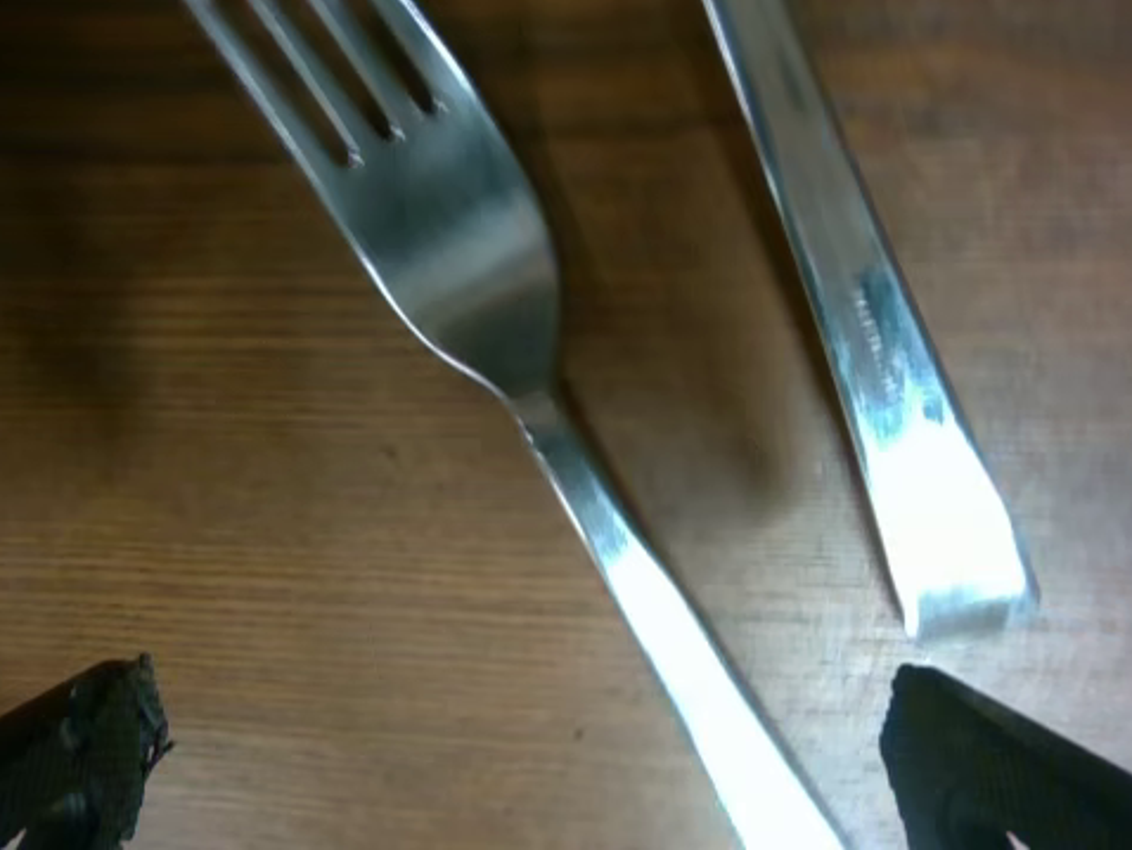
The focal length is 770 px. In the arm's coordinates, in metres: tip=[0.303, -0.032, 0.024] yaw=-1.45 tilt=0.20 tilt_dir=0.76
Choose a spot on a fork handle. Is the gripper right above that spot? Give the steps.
Fork handle: at (690, 652)
Where the gripper would land: (536, 574)
Gap right in the picture ≈ 0.026 m
Gap up in the picture ≈ -0.013 m
Picture right, in the arm's axes = (cos(yaw), sin(yaw)) = (cos(-1.45), sin(-1.45)) = (0.121, -0.993)
Picture up, in the arm's axes = (-sin(yaw), cos(yaw)) = (0.993, 0.121)
Move = gap right × picture right + gap up × picture up = 0.026 × (0.121, -0.993) + (-0.013) × (0.993, 0.121) = (-0.010, -0.027) m
New position = tip + move = (0.303, -0.032) + (-0.010, -0.027) = (0.293, -0.059) m
Length of the move = √((-0.010)² + (-0.027)²) = 0.029 m
Lined up (within 0.02 m)? 0.029 ≥ 0.02, so no
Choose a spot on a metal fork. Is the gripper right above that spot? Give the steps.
Metal fork: at (432, 202)
Where the gripper would land: (536, 574)
Gap right in the picture ≈ -0.016 m
Gap up in the picture ≈ 0.059 m
Picture right, in the arm's axes = (cos(yaw), sin(yaw)) = (cos(-1.45), sin(-1.45)) = (0.121, -0.993)
Picture up, in the arm's axes = (-sin(yaw), cos(yaw)) = (0.993, 0.121)
Move = gap right × picture right + gap up × picture up = -0.016 × (0.121, -0.993) + 0.059 × (0.993, 0.121) = (0.057, 0.023) m
New position = tip + move = (0.303, -0.032) + (0.057, 0.023) = (0.360, -0.009) m
Length of the move = √(0.057² + 0.023²) = 0.061 m
Lined up (within 0.02 m)? 0.061 ≥ 0.02, so no
